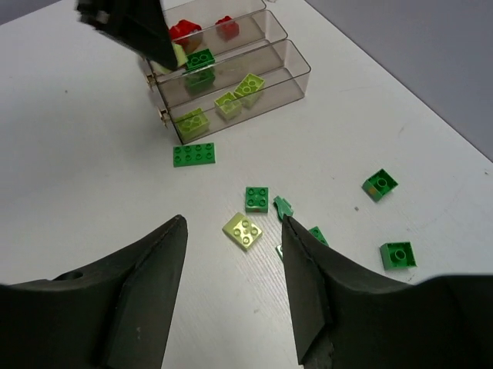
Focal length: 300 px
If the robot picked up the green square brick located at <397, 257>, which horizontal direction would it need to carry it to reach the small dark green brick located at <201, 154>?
left
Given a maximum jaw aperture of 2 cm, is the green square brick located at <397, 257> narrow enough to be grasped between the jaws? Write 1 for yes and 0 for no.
0
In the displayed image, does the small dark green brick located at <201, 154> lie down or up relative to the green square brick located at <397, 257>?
up
